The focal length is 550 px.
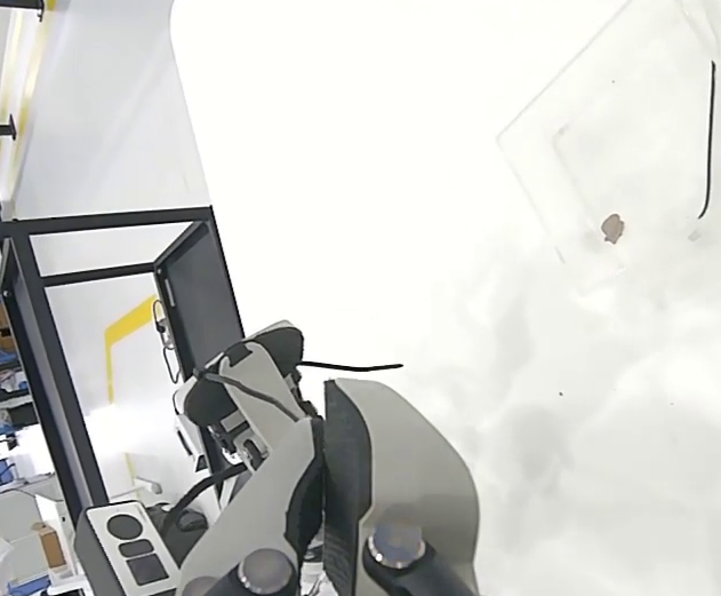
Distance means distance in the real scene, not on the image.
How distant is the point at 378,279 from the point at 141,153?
2.25 meters

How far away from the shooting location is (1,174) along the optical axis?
14.125 feet

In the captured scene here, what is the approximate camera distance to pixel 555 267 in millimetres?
327

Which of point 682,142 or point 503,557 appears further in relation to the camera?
point 503,557

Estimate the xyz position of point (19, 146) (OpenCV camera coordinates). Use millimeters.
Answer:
(-2582, -1118, 4153)

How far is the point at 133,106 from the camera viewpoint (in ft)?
7.82

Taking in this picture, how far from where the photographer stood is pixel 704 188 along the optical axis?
0.26m

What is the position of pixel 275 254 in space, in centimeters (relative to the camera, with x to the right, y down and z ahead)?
(-9.0, -3.8, 56.7)

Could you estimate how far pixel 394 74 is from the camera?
15.94 inches

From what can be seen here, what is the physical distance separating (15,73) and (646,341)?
13.969 feet

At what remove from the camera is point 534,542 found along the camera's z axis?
36.3cm

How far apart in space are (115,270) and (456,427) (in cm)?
130.8

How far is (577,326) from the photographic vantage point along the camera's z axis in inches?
12.63

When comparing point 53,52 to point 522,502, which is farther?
point 53,52

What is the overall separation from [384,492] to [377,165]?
36.7cm

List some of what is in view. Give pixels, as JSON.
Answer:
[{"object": "clear plate", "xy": [633, 71]}]

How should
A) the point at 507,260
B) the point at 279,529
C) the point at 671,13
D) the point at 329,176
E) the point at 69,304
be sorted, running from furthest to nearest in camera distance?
the point at 69,304
the point at 329,176
the point at 507,260
the point at 671,13
the point at 279,529

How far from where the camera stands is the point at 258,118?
0.55 metres
